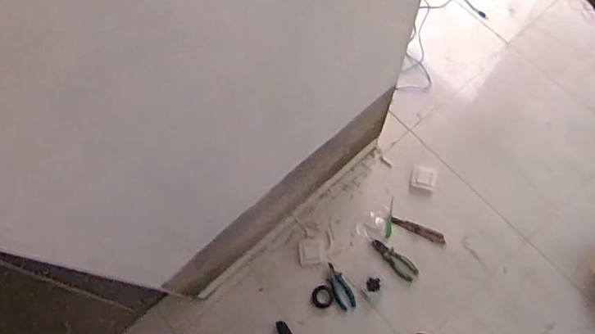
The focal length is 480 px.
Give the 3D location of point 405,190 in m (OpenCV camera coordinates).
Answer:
(0.414, 0.090, 1.836)

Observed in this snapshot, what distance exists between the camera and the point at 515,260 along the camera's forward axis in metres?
1.701

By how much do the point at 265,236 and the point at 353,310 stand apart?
39.4 centimetres

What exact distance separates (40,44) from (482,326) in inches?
65.23

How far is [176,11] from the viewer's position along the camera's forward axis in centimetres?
49.4

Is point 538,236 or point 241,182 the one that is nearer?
point 241,182

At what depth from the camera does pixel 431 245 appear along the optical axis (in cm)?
173.6

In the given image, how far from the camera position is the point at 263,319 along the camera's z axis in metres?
1.615

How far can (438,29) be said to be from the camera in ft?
6.641

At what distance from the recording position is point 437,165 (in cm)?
180.0

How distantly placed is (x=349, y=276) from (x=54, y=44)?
1.369 m

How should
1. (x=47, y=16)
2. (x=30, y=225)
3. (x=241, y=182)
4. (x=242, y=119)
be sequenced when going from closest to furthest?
(x=47, y=16)
(x=30, y=225)
(x=242, y=119)
(x=241, y=182)

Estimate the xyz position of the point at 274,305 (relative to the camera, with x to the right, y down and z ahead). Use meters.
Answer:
(-0.080, 0.473, 1.629)

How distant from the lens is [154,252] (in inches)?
41.10

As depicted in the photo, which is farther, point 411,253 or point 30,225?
point 411,253

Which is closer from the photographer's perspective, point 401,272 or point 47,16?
point 47,16

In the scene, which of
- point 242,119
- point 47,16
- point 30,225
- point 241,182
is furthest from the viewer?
point 241,182

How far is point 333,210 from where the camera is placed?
179.0 centimetres

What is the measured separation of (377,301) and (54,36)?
1.414 meters

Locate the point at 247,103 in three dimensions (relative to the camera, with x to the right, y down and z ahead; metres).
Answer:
(-0.107, -0.135, 1.013)

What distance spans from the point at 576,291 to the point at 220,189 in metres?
1.290

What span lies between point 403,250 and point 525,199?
0.499m

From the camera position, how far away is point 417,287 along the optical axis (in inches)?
66.35
